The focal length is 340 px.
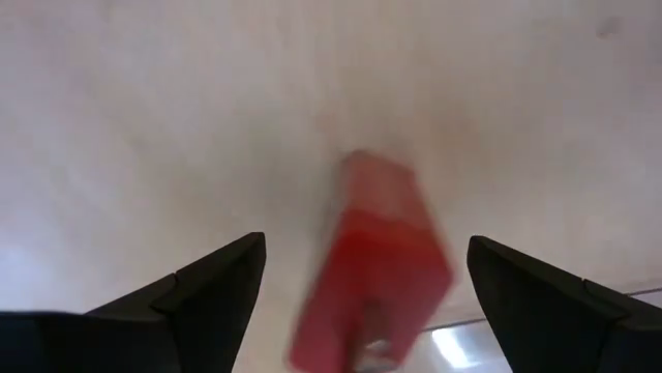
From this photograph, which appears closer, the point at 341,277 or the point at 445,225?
the point at 341,277

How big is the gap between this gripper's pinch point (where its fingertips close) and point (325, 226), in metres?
0.026

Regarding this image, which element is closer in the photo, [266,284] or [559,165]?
[559,165]

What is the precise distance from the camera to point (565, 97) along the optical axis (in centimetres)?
10.5

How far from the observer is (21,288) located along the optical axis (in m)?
0.160

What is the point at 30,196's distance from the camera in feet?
0.454

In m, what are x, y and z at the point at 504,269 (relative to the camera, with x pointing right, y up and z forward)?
(0.044, -0.021, 0.086)

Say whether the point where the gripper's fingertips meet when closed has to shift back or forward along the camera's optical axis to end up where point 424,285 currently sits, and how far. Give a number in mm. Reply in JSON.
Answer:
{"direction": "back", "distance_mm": 28}

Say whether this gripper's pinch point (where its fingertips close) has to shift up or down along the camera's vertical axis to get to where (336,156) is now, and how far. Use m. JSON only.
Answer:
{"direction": "up", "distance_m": 0.031}

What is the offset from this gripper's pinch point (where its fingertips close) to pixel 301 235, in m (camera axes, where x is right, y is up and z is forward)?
(-0.023, 0.001, 0.025)

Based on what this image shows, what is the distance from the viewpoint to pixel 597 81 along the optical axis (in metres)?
0.103

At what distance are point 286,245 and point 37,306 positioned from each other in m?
0.135

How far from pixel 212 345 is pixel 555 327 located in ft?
0.241

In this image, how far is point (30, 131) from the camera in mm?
126

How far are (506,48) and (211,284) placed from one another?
10.5 cm

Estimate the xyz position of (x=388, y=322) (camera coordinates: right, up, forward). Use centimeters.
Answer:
(1.4, -3.4, 8.5)

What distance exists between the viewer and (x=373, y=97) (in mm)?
110

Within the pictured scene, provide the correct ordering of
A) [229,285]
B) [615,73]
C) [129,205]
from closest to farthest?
1. [229,285]
2. [615,73]
3. [129,205]

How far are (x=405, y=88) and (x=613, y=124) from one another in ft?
0.224

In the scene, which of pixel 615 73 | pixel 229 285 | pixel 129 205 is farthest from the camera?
pixel 129 205

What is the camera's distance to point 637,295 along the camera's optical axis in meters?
0.131

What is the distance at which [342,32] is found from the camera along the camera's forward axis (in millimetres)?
103

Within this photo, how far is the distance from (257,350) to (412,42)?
151mm

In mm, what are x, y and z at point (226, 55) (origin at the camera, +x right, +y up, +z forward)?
(-35, 44, 109)

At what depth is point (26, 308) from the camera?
0.543 ft

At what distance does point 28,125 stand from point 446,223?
0.162 metres

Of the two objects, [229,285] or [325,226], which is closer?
[229,285]
